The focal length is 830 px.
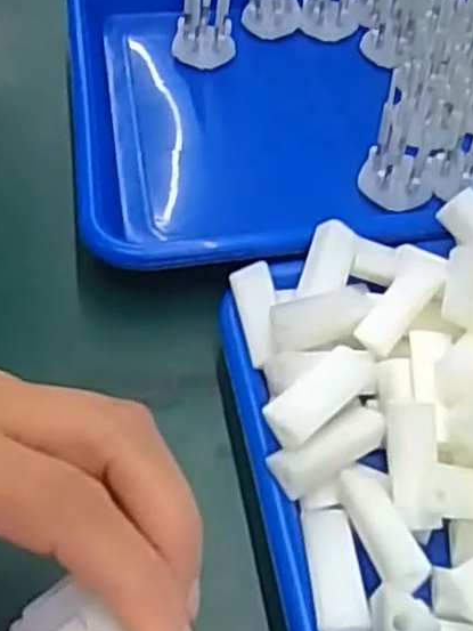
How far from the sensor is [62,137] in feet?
2.564

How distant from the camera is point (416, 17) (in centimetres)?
51.7

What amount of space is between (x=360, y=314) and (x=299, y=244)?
0.184 feet

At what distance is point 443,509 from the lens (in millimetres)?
318

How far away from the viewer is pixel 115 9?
53.2 cm

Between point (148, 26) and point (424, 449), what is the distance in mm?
351

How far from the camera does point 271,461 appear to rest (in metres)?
0.330

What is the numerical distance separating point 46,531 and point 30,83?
25.11 inches

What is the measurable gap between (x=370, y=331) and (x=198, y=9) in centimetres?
24.0

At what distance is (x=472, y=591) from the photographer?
0.311m

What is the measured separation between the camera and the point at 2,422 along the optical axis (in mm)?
213

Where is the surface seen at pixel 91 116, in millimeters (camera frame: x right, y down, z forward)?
(-81, -111, 452)

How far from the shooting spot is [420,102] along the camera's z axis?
18.67 inches

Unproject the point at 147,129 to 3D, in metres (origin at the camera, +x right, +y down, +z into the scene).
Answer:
(-0.053, -0.111, 0.483)

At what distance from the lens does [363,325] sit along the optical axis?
36.0 cm

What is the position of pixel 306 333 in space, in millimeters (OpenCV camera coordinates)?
(29, 6, 349)
